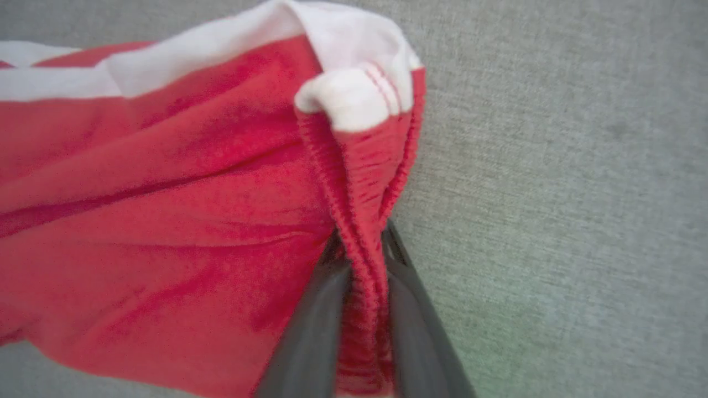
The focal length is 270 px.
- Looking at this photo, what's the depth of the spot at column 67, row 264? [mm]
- Approximately 106 millimeters.
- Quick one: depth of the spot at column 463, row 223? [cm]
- The camera is 9.4 centimeters from the spot at column 463, row 223.
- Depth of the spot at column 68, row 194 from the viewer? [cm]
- Looks like 10.1 centimeters.
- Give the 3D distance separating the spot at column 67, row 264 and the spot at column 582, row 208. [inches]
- I'd say 7.7 inches.
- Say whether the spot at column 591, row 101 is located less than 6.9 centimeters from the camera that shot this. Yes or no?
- no
